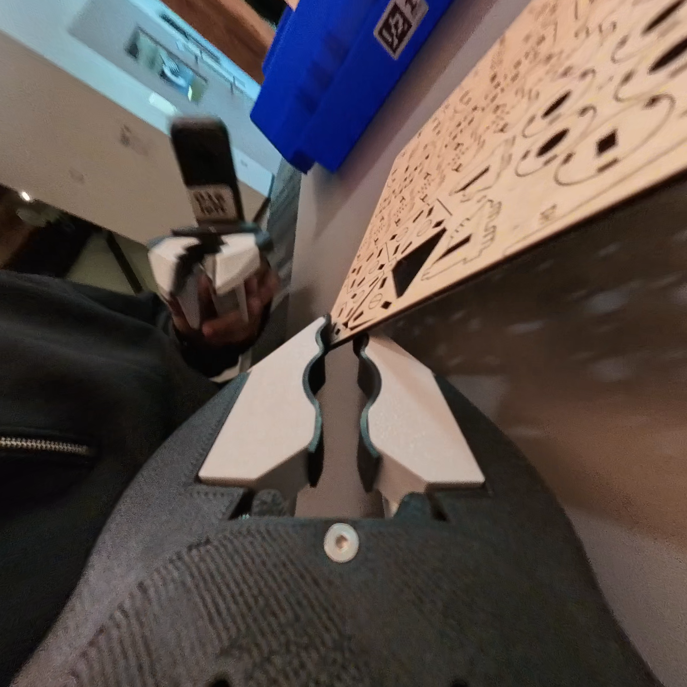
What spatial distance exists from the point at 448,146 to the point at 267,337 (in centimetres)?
28.1

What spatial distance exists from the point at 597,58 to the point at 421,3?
0.277m

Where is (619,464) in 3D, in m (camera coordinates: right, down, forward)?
(0.081, 0.035, 0.084)

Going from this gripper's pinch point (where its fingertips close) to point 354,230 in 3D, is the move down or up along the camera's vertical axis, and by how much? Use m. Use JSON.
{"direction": "up", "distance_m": 0.086}

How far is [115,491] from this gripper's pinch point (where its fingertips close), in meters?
0.229

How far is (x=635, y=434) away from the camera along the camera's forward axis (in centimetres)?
8.4

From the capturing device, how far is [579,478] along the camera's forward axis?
0.090 metres

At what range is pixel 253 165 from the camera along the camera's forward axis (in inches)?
159.31

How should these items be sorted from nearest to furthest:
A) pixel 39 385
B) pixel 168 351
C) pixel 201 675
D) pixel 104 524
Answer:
pixel 201 675, pixel 104 524, pixel 39 385, pixel 168 351

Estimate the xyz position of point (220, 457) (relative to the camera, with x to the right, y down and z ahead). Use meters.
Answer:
(-0.029, 0.027, 0.068)

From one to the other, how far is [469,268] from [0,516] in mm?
302

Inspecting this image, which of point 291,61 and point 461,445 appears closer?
point 461,445

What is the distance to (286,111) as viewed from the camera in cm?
27.8

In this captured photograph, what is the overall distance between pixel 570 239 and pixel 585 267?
0.015 metres

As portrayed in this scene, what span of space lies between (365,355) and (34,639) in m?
0.248

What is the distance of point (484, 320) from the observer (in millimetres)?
132

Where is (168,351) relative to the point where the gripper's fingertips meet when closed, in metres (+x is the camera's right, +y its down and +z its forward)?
(-0.207, 0.024, 0.188)

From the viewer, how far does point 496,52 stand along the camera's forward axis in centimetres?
13.2

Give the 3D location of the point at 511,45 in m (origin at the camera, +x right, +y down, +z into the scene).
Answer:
(0.071, -0.126, 0.122)

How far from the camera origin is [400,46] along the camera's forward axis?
0.259 meters

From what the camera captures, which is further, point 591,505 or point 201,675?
point 591,505

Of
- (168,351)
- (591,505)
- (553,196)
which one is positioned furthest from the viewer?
(168,351)

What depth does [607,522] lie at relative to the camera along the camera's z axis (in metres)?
0.083

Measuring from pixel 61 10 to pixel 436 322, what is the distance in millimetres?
5359

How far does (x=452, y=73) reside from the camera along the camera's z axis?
212mm

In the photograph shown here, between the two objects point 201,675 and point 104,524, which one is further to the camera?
point 104,524

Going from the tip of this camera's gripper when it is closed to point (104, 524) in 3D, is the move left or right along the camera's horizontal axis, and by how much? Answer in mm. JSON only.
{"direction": "left", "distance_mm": 173}
